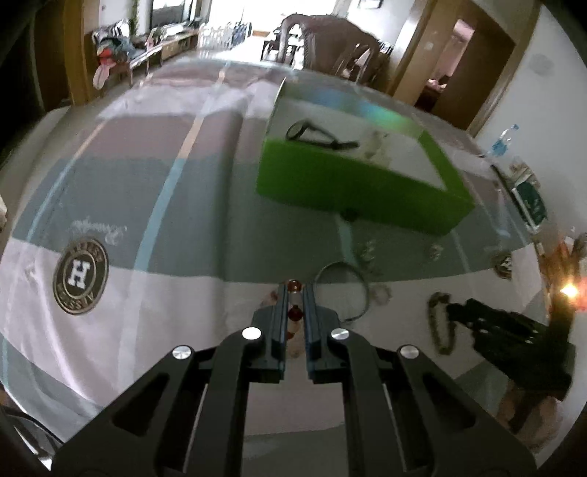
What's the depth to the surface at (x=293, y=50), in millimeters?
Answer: About 2661 mm.
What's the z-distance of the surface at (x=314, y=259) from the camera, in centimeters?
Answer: About 21.9 cm.
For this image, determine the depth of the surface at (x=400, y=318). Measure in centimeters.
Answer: About 20.1 cm.
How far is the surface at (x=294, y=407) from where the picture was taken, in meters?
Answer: About 0.137 m.
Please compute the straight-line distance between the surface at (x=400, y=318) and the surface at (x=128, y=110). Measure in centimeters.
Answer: About 54.3 cm.
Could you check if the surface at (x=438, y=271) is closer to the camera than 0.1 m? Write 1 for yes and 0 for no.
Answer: 0
